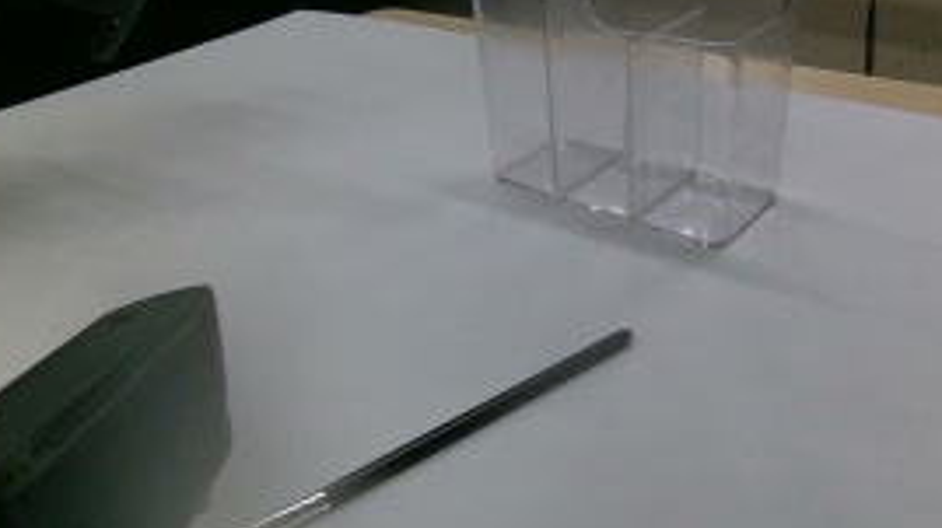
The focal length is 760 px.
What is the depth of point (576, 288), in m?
0.30
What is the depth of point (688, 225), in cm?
31.4
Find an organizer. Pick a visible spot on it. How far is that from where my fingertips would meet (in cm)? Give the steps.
Where the fingertips would meet: at (584, 305), depth ≈ 11.2 cm
Organizer: at (635, 43), depth ≈ 28.6 cm
Forward = object depth − fingertip depth = 28.6 − 11.2 = 17.4 cm
Right of the fingertips ≈ 3.3 cm
Down from the fingertips ≈ -8.8 cm
Straight-line distance = √(forward² + right² + down²) = √(17.4² + 3.3² + (-8.8)²) = 19.8 cm
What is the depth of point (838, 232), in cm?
31.5
